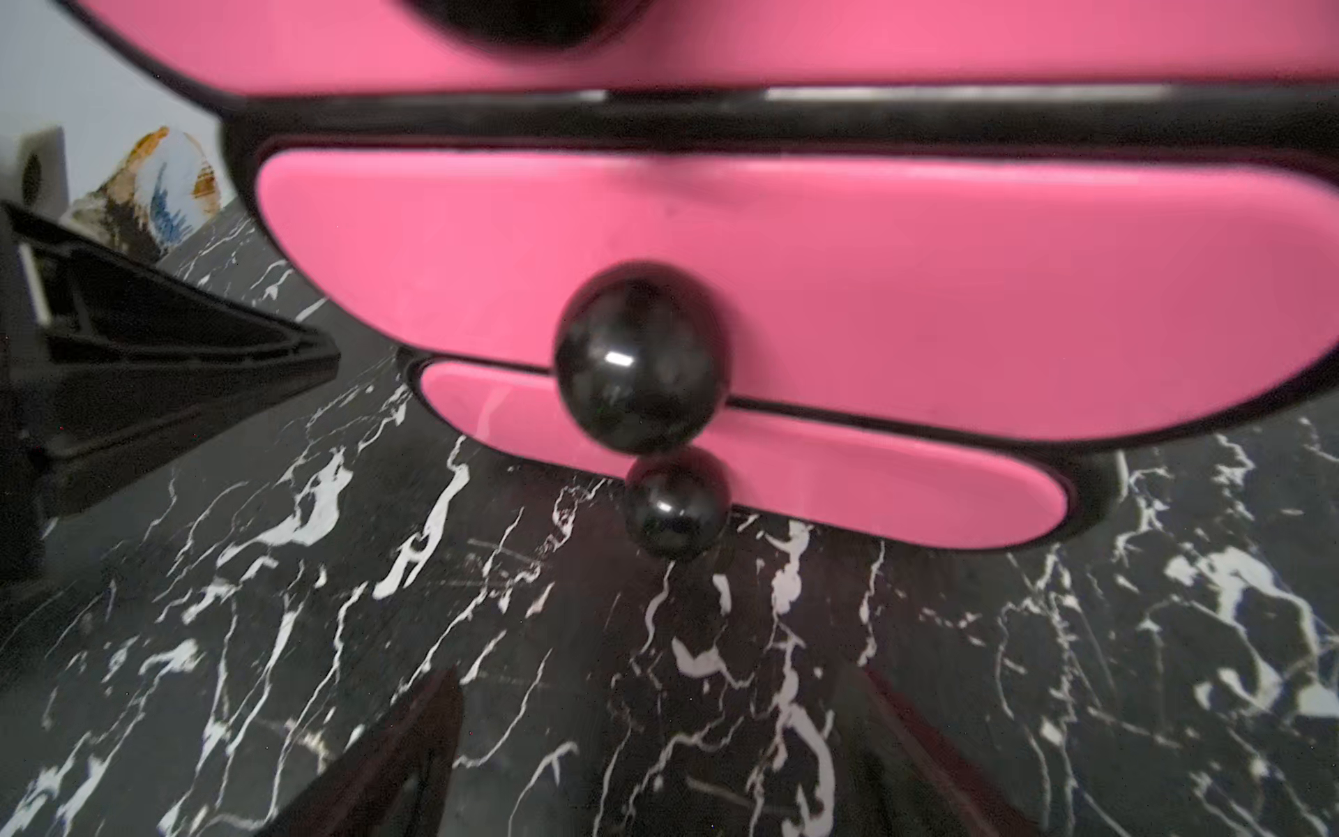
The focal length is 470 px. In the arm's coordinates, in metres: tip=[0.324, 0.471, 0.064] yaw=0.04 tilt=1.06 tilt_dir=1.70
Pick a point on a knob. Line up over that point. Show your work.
Knob: pixel (644, 353)
Spot straight below the gripper: (677, 712)
Error right in the picture ≈ 0.006 m, after correcting for the viewing angle (in raw pixels, the point is left of the landing spot)
Error up in the picture ≈ 0.037 m
Picture right, in the arm's axes = (cos(yaw), sin(yaw)) = (cos(0.04), sin(0.04)) = (0.999, 0.040)
Picture up, in the arm's axes = (-sin(yaw), cos(yaw)) = (-0.040, 0.999)
Move = error right × picture right + error up × picture up = 0.006 × (0.999, 0.040) + 0.037 × (-0.040, 0.999) = (0.005, 0.037) m
Target = tip + move = (0.324, 0.471) + (0.005, 0.037) = (0.329, 0.508) m
Length of the move = √(0.005² + 0.037²) = 0.037 m
Already lined up (within 0.02 m)? 0.037 ≥ 0.02, so no
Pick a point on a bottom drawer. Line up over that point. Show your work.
Bottom drawer: pixel (909, 489)
Spot straight below the gripper: (677, 712)
Error right in the picture ≈ 0.061 m
Error up in the picture ≈ 0.040 m
Picture right, in the arm's axes = (cos(yaw), sin(yaw)) = (cos(0.04), sin(0.04)) = (0.999, 0.040)
Picture up, in the arm's axes = (-sin(yaw), cos(yaw)) = (-0.040, 0.999)
Move = error right × picture right + error up × picture up = 0.061 × (0.999, 0.040) + 0.040 × (-0.040, 0.999) = (0.059, 0.042) m
Target = tip + move = (0.324, 0.471) + (0.059, 0.042) = (0.383, 0.513) m
Length of the move = √(0.059² + 0.042²) = 0.072 m
Already lined up (within 0.02 m)? 0.072 ≥ 0.02, so no
